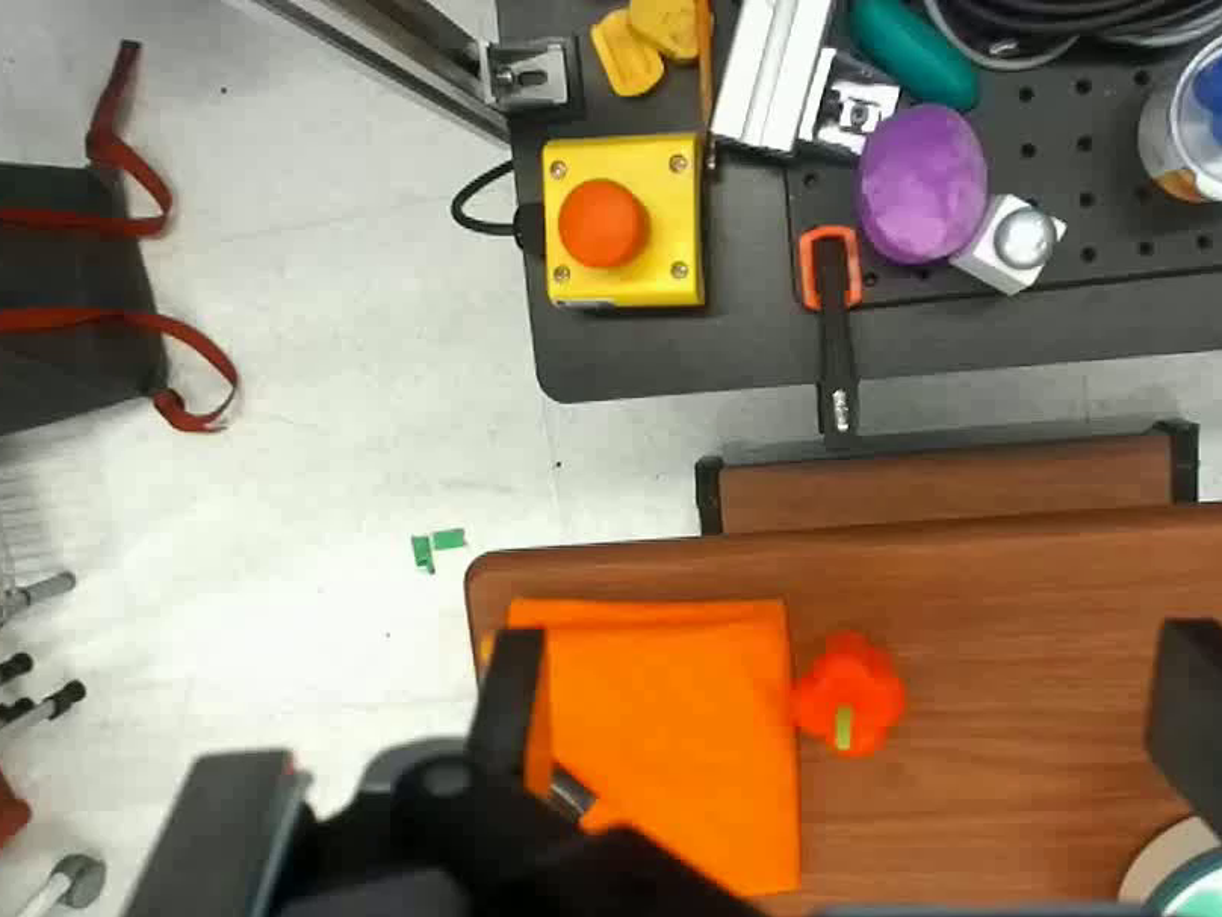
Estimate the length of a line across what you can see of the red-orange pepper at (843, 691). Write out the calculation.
Real size ≈ 4.5 cm
Edges: (811, 669), (892, 724)
Size in the image = √((892 - 811)² + (724 - 669)²) = 98 px
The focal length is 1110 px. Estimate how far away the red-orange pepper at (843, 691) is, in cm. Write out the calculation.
Distance = focal length × real size / size in the image = 1110 × 4.5 / 98 = 51.0 cm
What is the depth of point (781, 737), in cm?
56.3
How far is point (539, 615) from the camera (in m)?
0.58
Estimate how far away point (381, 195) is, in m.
1.36
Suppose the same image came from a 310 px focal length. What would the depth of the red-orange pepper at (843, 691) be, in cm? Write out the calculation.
Distance = focal length × real size / size in the image = 310 × 4.5 / 98 = 14.2 cm
